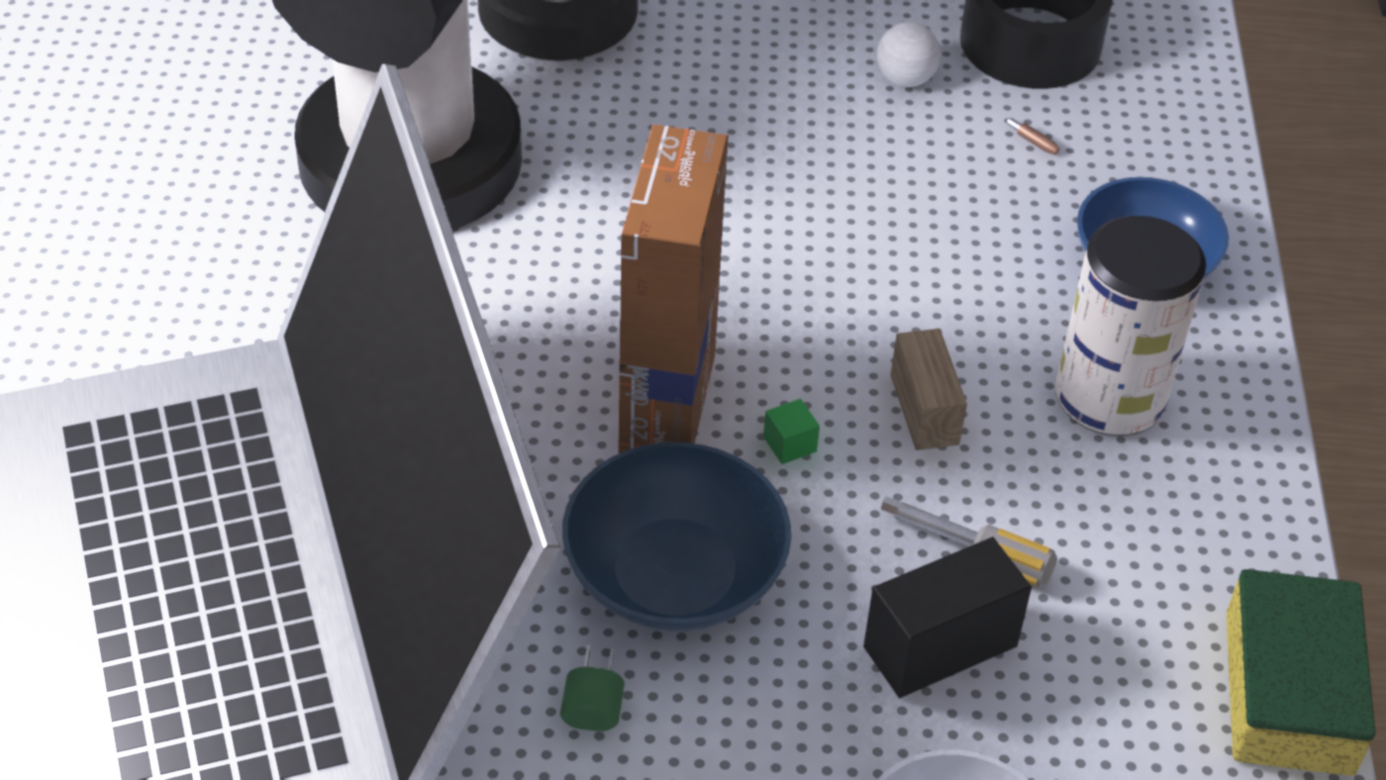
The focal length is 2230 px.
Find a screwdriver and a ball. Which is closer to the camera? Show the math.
Screwdriver: at (1015, 545), depth ~ 121.8 cm
Ball: at (909, 54), depth ~ 147.2 cm
Compare the depths: 121.8 < 147.2
Closer to the camera: screwdriver
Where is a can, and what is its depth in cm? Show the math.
Location: (1129, 324)
Edge pixels: (1102, 432), (1156, 218)
Apparent size = sqrt((1156 - 1102)**2 + (432 - 218)**2) = 221 px
Physical size ~ 13.1 cm
Depth = focal length * physical size / apparent size = 2230 * 13.1 / 221 = 132.2 cm
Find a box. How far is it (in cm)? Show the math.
Location: (945, 617)
Edge pixels: (866, 651), (1027, 580)
Apparent size = sqrt((1027 - 866)**2 + (651 - 580)**2) = 176 px
Physical size ~ 9.4 cm
Depth = focal length * physical size / apparent size = 2230 * 9.4 / 176 = 119.1 cm
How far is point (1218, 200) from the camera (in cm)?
144.0
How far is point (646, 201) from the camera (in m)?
1.165
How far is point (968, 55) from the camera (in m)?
1.523
